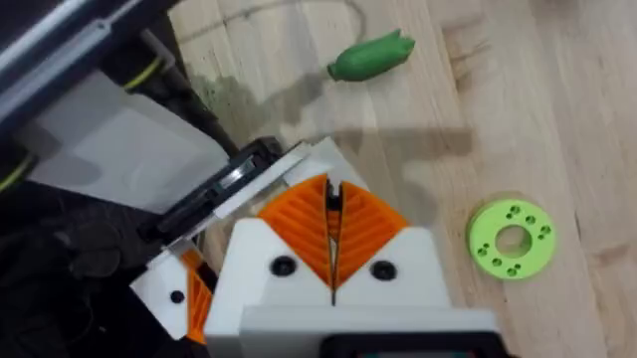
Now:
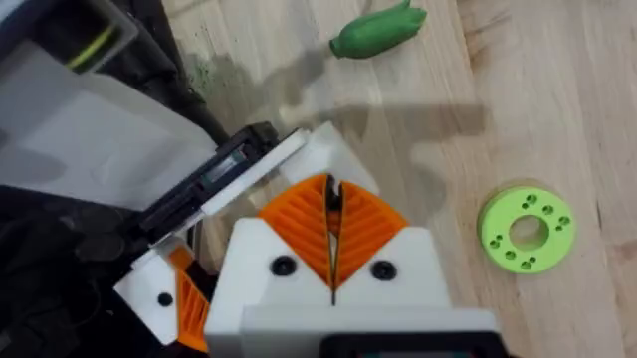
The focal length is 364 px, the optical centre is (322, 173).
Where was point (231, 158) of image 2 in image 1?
[241, 168]
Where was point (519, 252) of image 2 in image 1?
[504, 259]
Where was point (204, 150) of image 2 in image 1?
[218, 160]
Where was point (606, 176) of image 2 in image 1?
[582, 189]
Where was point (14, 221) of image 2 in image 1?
[9, 237]
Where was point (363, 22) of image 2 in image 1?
[358, 49]
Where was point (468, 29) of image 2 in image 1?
[453, 56]
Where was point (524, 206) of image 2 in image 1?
[508, 216]
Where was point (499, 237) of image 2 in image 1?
[486, 245]
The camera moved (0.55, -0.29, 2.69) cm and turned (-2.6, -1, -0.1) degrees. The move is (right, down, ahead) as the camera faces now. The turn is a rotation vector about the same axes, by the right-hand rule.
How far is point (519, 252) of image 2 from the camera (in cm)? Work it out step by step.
In image 1: (504, 259)
Lens distortion: small
Without the rotation = (504, 259) rotated by (2.6, 1, 0.1) degrees = (510, 243)
Disparity in x = 510 − 519 = -9 px, too small to triangulate
Depth by eye ≈ 36.4 cm
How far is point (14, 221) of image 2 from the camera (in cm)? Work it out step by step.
In image 1: (9, 237)
Lens distortion: small
Without the rotation = (9, 237) rotated by (2.6, 1, 0.1) degrees = (22, 219)
Disparity in x = 22 − 14 = 8 px, too small to triangulate
Depth by eye ≈ 126.1 cm
